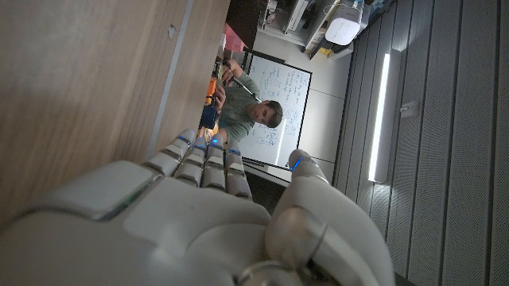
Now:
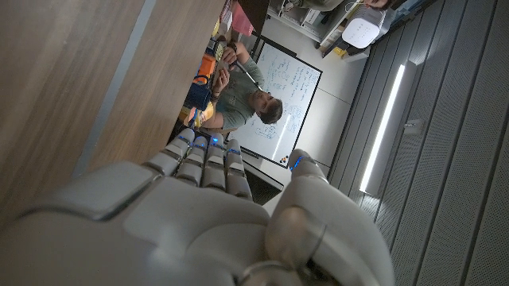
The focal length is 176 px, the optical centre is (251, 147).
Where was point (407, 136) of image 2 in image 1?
[405, 119]
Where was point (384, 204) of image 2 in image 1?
[395, 190]
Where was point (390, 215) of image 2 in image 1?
[403, 202]
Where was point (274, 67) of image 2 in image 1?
[266, 76]
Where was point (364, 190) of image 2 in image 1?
[373, 178]
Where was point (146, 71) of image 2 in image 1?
[177, 102]
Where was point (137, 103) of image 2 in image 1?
[171, 132]
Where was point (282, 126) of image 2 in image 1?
[281, 131]
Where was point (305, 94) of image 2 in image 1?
[298, 96]
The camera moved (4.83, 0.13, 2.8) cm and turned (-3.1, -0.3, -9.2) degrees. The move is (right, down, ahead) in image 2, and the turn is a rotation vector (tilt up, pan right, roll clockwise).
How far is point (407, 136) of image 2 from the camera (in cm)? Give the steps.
Same point in image 1: (405, 119)
Lens distortion: small
Corrected for the turn = (405, 119) rotated by (3.1, 0.3, 9.2) degrees = (411, 134)
Parallax in x = 411 - 407 = 4 px, too small to triangulate
Depth by eye ~ 152.7 cm
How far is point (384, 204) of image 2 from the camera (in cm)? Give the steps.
Same point in image 1: (395, 190)
Lens distortion: small
Corrected for the turn = (395, 190) rotated by (3.1, 0.3, 9.2) degrees = (386, 202)
Parallax in x = 386 - 384 = 2 px, too small to triangulate
Depth by eye ~ 153.9 cm
